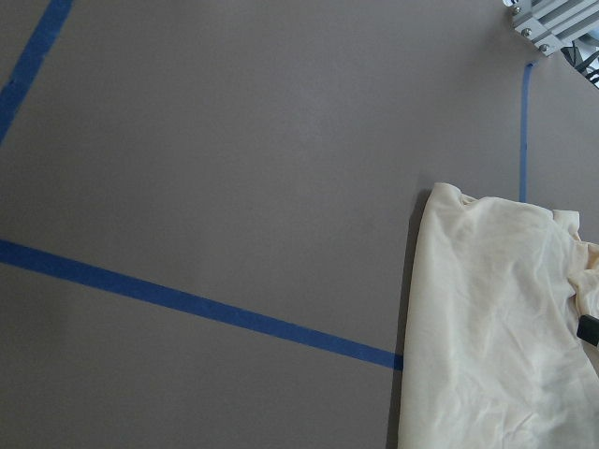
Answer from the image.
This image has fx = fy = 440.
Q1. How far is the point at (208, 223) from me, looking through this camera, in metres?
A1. approximately 0.247 metres

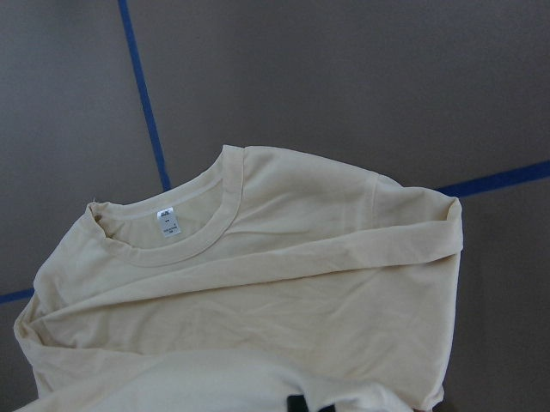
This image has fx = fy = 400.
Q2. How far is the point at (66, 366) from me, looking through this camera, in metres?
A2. approximately 0.426 metres

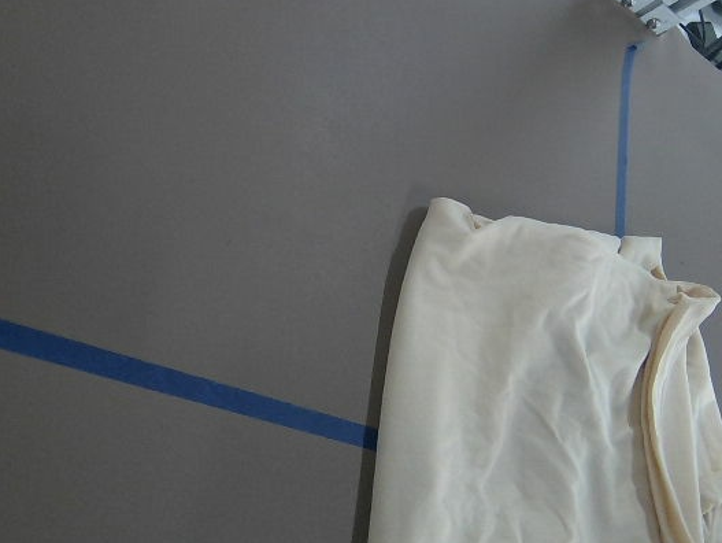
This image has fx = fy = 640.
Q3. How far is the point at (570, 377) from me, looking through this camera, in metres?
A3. approximately 0.362 metres

